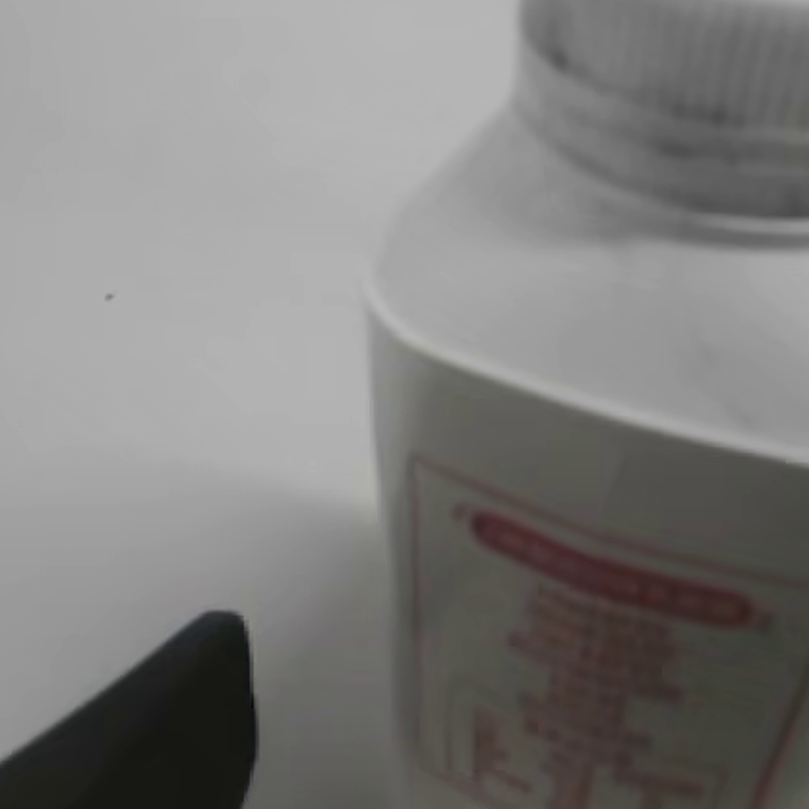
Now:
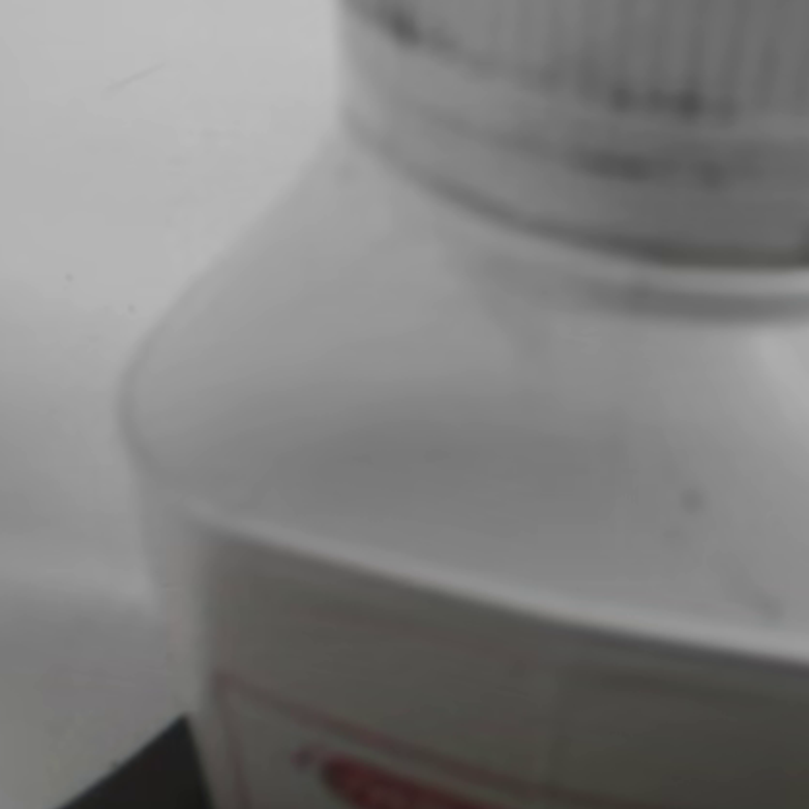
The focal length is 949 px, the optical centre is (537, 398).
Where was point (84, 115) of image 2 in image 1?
out of view
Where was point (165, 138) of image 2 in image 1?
out of view
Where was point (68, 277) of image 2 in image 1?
out of view
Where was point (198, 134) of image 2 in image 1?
out of view
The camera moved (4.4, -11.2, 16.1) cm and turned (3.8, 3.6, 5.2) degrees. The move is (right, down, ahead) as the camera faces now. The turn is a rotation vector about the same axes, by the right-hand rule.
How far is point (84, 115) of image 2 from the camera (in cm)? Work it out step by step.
Match in image 1: out of view, so can't triangulate
Depth ≈ 25.2 cm
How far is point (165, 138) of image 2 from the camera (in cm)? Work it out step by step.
Match in image 1: out of view, so can't triangulate
Depth ≈ 24.5 cm
